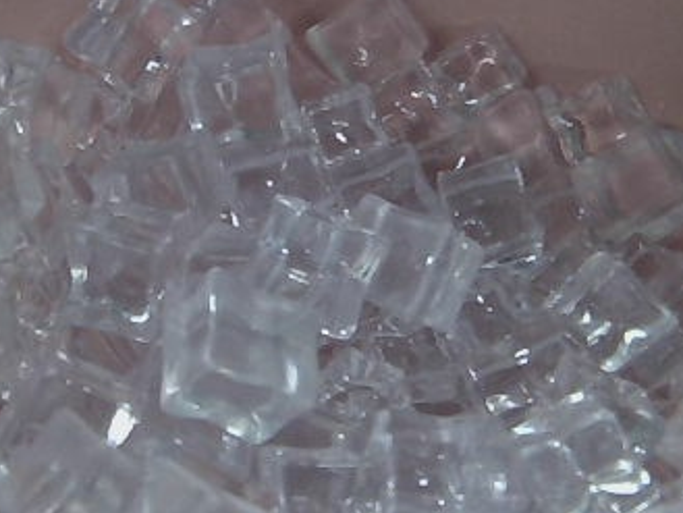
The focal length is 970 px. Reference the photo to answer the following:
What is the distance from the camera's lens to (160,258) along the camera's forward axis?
0.678 feet

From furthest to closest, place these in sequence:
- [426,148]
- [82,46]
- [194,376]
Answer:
[426,148] > [82,46] > [194,376]

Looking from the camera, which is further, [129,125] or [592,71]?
[592,71]

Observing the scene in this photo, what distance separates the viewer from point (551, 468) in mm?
197

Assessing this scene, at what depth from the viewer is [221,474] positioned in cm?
18.4

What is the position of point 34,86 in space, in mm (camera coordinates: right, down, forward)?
(-68, -38, 207)

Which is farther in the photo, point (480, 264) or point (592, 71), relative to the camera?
point (592, 71)

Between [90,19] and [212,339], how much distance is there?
0.288 ft

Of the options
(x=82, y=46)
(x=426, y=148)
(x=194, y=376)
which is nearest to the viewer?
(x=194, y=376)

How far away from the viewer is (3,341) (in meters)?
0.18

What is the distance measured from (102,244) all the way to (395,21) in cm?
10.5

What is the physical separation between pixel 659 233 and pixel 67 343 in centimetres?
14.0

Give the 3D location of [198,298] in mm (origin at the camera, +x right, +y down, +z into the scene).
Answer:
(-29, 9, 196)

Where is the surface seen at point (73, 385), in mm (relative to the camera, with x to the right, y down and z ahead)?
(-51, 25, 181)

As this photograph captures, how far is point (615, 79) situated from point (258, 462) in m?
0.14

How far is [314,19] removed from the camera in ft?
0.86

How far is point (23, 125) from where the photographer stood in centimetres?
20.2

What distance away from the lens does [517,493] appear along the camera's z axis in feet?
0.64

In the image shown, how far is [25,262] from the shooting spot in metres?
0.19

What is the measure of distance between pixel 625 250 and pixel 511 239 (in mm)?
26

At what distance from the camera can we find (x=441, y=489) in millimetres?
191

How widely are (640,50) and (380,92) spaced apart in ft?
0.21

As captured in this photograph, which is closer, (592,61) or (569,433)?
(569,433)
